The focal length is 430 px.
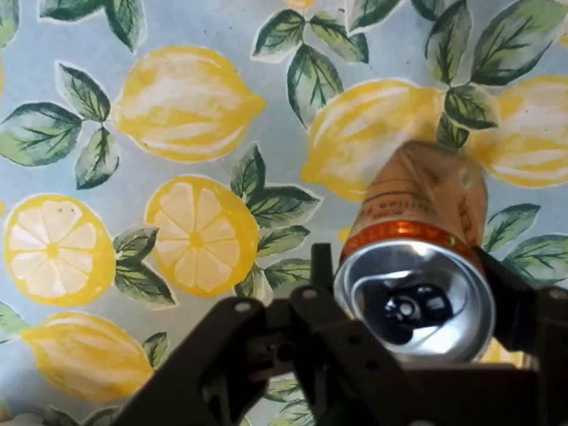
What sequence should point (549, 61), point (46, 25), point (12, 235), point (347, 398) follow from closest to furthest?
point (347, 398) → point (549, 61) → point (46, 25) → point (12, 235)

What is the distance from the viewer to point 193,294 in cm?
30.3

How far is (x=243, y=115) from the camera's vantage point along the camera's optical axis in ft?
0.872

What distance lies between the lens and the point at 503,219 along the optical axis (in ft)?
0.885

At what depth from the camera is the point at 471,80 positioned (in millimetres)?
247

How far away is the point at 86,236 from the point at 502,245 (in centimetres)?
27.4

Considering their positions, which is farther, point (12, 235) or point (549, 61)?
point (12, 235)

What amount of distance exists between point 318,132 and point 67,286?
20.0cm

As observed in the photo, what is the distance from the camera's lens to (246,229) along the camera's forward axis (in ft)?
0.940

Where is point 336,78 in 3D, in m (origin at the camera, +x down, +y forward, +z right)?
(-0.079, 0.254, 0.031)

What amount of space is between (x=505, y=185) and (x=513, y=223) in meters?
0.027

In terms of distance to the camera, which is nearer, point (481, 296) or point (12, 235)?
point (481, 296)

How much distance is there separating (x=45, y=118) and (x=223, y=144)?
0.353ft

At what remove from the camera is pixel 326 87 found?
0.835 ft

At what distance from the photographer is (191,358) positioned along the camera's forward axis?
98mm

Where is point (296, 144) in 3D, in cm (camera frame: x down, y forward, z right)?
(-4.2, 26.8, 0.8)

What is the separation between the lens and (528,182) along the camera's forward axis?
0.262 m

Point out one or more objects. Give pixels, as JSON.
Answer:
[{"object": "orange-brown can", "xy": [422, 197]}]
